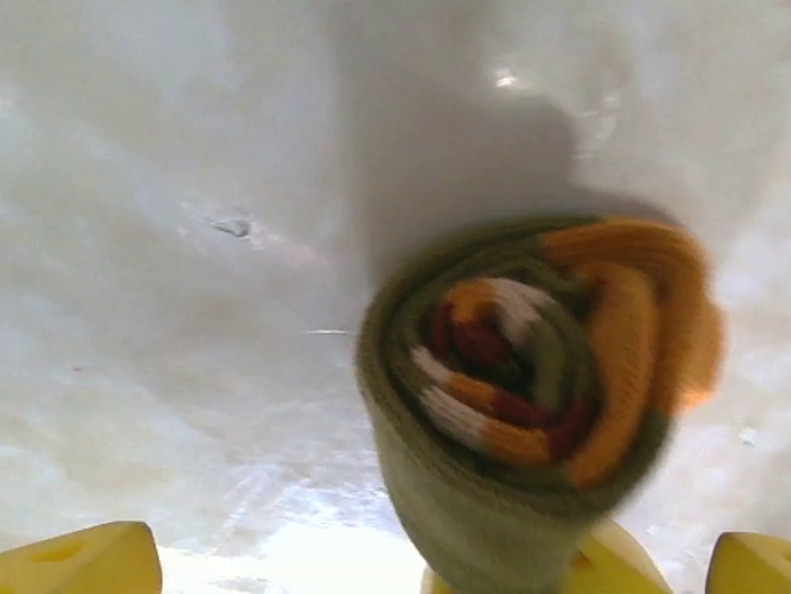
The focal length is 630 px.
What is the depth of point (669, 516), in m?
0.233
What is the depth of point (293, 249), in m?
0.119
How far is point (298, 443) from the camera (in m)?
0.156
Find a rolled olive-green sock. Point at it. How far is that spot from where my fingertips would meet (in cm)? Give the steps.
Where the fingertips would meet: at (434, 560), depth ≈ 9.4 cm
Rolled olive-green sock: at (535, 375), depth ≈ 10.1 cm
Ahead = object depth - fingertip depth = 10.1 - 9.4 = 0.7 cm
Right of the fingertips ≈ 1.6 cm
Down from the fingertips ≈ -2.7 cm
Total distance = √(ahead² + right² + down²) = √(0.7² + 1.6² + (-2.7)²) = 3.2 cm
